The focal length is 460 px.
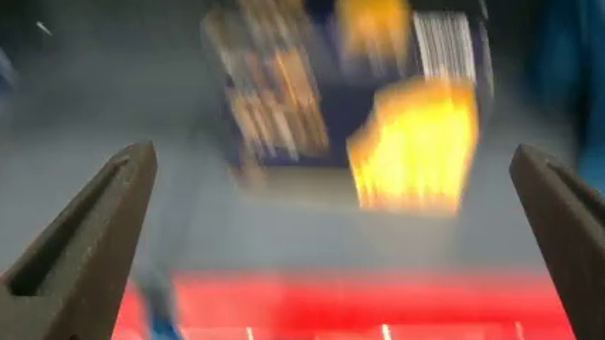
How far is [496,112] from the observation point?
0.46m

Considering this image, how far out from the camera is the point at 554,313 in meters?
0.29

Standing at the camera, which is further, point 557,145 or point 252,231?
point 557,145

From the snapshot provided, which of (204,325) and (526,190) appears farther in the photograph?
(204,325)

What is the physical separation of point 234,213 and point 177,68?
24.0 centimetres

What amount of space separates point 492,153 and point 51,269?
1.287ft

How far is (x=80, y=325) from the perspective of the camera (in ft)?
0.26

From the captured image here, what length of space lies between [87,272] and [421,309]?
0.833ft

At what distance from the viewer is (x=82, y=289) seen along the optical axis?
0.264 feet

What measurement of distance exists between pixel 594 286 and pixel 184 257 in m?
0.27

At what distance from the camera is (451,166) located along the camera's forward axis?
1.070 feet

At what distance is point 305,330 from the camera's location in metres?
0.30

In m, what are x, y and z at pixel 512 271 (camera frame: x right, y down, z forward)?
(0.143, 0.069, 0.313)

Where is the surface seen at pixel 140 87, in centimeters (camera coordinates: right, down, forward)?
(-17.1, -8.8, 49.0)

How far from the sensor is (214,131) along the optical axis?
0.43m

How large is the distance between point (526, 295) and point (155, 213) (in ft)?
0.87

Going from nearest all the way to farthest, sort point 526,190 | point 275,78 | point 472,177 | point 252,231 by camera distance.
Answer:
1. point 526,190
2. point 275,78
3. point 252,231
4. point 472,177

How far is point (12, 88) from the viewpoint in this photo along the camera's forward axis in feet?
1.58

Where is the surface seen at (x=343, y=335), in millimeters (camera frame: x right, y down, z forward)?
(27, 108, 301)

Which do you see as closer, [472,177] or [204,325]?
[204,325]

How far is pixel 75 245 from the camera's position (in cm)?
8.7

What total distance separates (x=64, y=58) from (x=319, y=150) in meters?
0.36

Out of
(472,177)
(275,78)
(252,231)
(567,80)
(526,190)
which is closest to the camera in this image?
(526,190)
